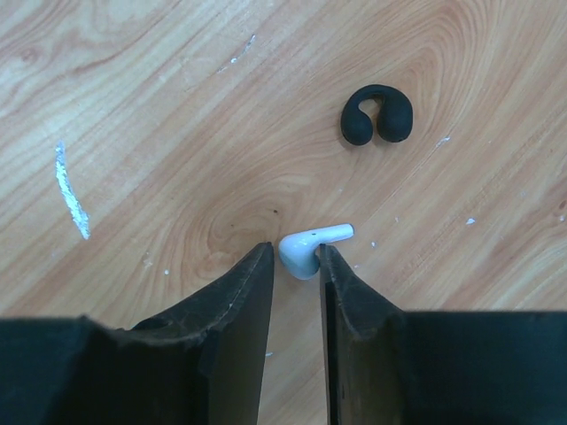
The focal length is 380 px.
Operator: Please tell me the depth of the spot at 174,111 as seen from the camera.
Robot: 13.6 cm or so.
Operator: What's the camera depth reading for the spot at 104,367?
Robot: Depth: 4.1 cm.
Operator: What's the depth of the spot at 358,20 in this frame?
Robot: 13.9 cm from the camera.
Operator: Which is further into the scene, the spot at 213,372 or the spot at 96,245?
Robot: The spot at 96,245 is the farther one.
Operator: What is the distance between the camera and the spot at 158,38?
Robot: 13.0 cm, roughly.
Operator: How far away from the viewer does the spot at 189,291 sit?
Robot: It's 15.2 cm away.
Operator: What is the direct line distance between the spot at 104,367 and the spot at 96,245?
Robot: 11.2 cm or so.
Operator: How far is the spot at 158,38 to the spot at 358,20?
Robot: roughly 7.2 cm
